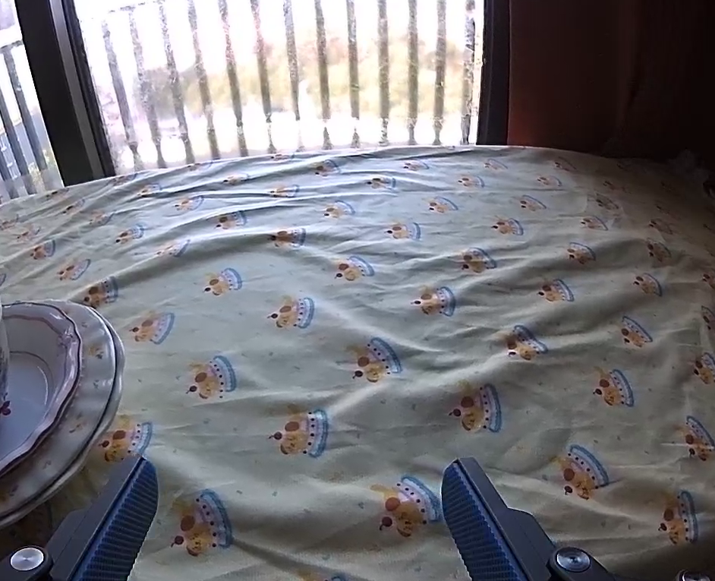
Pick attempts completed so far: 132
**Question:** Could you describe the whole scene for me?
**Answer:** A pale yellow cloth with a repeating cartoon pattern is spread over a surface beside a bright window, with railing bars visible outside. Some stacked dishes sit at the left edge, and two dark gripper fingers with blue ridged pads reach in from the bottom. The right side of the background is dark and reddish brown.

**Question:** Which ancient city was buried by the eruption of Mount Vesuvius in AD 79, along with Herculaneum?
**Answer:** Pompeii

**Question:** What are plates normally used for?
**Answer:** They are normally used for serving and eating food.

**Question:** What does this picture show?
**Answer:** It shows a gripper's two fingers over a wrinkled, cartoon-patterned cloth, with stacked dishes to the left and a bright window behind.

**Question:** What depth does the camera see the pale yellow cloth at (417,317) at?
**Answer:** Approx. 372 millimetres

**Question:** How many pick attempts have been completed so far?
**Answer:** 132 pick attempts have been completed so far.

